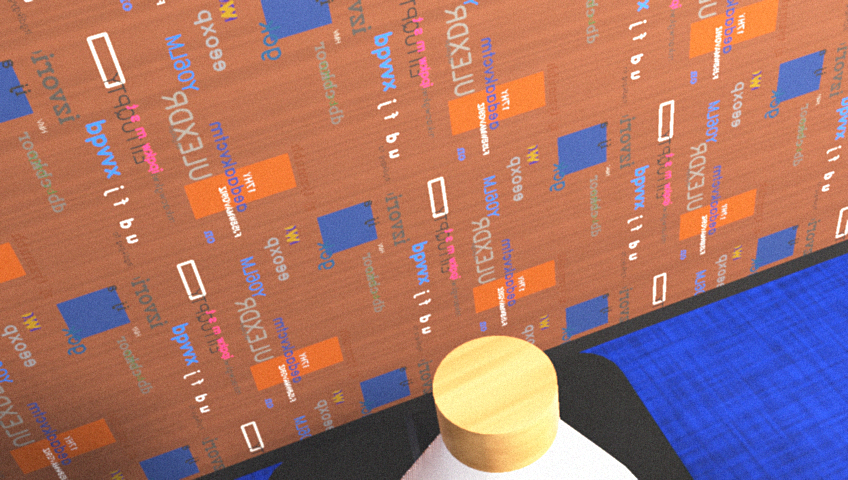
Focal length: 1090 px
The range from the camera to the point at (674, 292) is 504 millimeters.
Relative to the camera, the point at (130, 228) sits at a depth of 375 millimeters.
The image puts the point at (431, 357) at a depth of 474 millimeters.
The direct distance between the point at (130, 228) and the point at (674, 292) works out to 254 millimeters.
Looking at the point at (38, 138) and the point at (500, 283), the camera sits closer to the point at (38, 138).
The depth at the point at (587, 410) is 622 millimeters.
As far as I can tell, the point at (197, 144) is 363 millimeters from the camera.
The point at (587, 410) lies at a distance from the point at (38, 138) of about 376 millimeters.
